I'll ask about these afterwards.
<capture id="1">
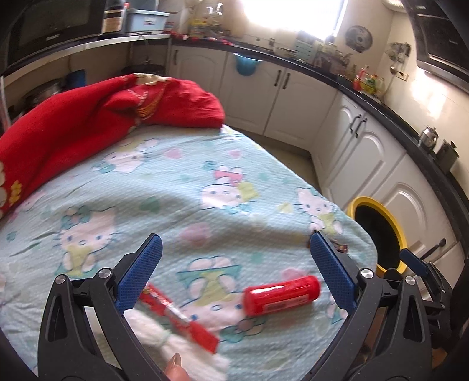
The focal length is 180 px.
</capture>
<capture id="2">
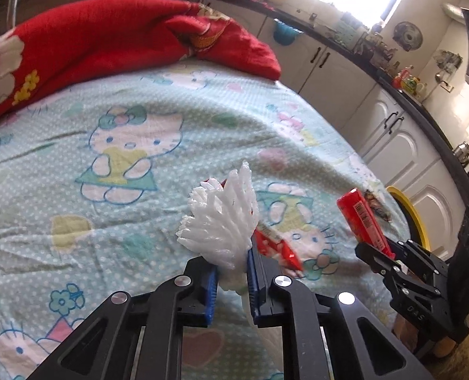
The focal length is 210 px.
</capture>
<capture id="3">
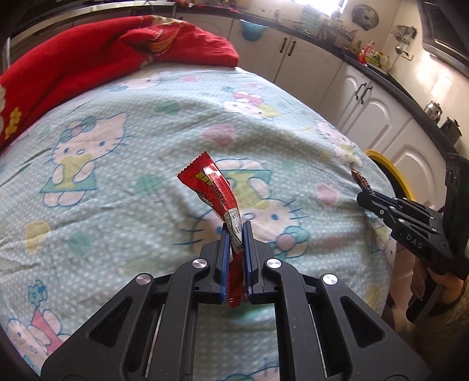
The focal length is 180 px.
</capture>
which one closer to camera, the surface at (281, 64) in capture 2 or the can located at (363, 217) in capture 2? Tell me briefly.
The nearer one is the can located at (363, 217) in capture 2.
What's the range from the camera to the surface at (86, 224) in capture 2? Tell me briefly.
The surface at (86, 224) in capture 2 sits about 12.2 cm away.
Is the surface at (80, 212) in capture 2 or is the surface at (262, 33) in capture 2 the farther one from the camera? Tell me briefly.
The surface at (262, 33) in capture 2 is further.
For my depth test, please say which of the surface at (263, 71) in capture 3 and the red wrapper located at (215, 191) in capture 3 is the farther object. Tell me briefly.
The more distant is the surface at (263, 71) in capture 3.
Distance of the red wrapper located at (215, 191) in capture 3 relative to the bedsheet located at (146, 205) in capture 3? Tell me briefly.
The distance is about 5.8 cm.
